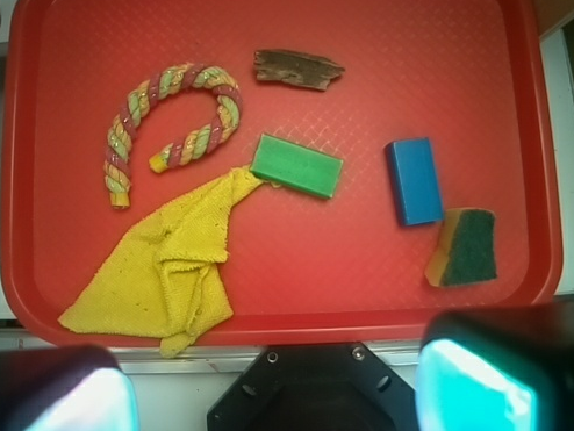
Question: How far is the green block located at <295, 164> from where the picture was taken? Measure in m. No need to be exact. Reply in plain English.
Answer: In this image, the depth of the green block located at <295, 164> is roughly 0.26 meters.

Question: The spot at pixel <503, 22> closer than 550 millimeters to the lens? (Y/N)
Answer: Y

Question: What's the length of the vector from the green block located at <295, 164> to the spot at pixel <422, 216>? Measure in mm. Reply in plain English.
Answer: In the real scene, the green block located at <295, 164> and the spot at pixel <422, 216> are separated by 92 millimeters, point to point.

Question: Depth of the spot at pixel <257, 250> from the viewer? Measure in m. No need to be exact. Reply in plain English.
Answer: In this image, the depth of the spot at pixel <257, 250> is roughly 0.27 meters.

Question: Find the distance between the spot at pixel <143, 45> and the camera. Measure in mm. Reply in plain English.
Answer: From the lens, the spot at pixel <143, 45> is about 279 millimeters away.

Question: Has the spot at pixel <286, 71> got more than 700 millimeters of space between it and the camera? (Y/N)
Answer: N

